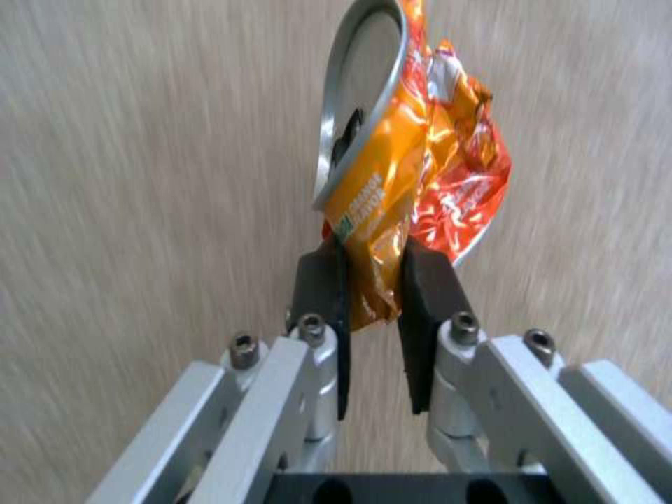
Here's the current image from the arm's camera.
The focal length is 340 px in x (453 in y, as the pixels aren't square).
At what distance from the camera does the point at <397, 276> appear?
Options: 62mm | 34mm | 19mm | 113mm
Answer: 113mm
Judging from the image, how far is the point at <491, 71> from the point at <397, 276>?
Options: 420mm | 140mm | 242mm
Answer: 140mm
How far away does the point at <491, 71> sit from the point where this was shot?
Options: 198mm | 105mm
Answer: 198mm
